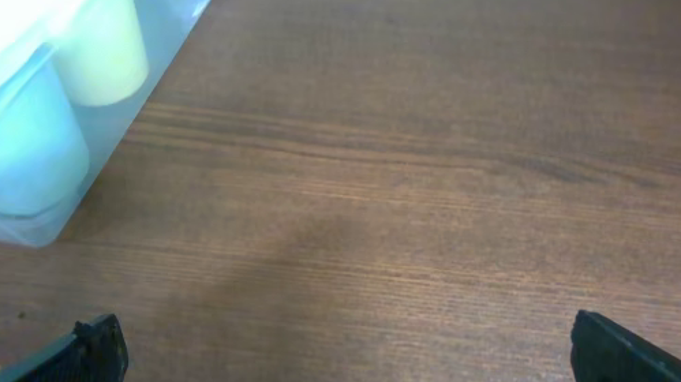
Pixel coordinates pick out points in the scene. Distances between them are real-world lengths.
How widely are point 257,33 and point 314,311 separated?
8.72 inches

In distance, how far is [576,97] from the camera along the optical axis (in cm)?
30.8

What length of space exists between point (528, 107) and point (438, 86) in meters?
0.063

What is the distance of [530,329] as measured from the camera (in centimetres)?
21.4

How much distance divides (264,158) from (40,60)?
0.122 meters

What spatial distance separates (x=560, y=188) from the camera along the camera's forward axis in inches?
10.33

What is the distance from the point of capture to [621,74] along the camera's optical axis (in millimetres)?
325

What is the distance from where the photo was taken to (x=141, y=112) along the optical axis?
0.284 metres

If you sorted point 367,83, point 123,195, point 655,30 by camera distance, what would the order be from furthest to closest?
point 655,30 > point 367,83 > point 123,195

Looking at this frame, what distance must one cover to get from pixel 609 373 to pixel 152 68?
0.950 ft

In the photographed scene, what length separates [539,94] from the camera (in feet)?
1.013

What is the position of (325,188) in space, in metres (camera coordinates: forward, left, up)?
(0.256, 0.009, 0.001)

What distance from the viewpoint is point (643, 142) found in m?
0.286

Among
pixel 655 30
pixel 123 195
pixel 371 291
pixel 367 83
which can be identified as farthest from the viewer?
pixel 655 30

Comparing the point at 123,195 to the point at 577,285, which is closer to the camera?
the point at 577,285

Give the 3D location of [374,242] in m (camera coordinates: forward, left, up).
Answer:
(0.237, -0.018, -0.027)

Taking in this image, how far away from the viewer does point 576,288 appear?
227 millimetres

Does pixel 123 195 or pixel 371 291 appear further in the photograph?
pixel 123 195

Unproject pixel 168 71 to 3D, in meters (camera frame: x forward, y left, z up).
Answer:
(0.307, 0.121, 0.084)

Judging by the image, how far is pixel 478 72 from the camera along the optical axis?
1.045ft

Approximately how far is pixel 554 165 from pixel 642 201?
2.04 inches

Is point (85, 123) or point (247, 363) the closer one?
point (247, 363)

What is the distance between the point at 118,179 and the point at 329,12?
8.17 inches
